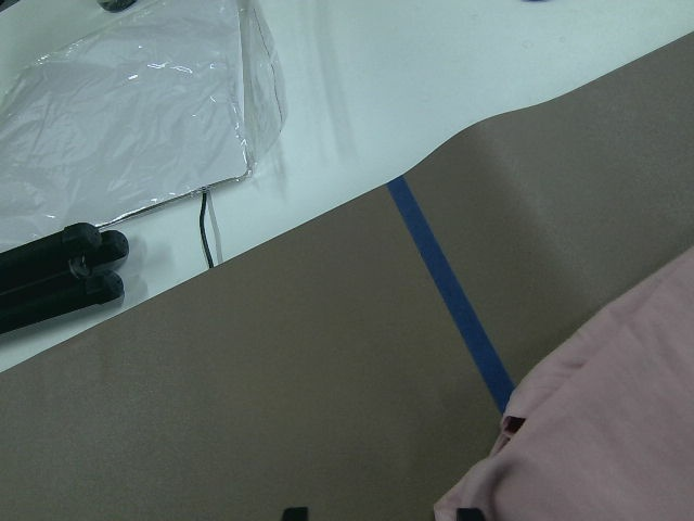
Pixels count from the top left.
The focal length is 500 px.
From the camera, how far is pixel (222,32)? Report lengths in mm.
About 549mm.
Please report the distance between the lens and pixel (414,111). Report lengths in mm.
About 431mm.
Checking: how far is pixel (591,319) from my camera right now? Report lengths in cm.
About 21.0cm.
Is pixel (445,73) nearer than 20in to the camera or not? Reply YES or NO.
YES.
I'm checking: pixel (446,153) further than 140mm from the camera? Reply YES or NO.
YES.
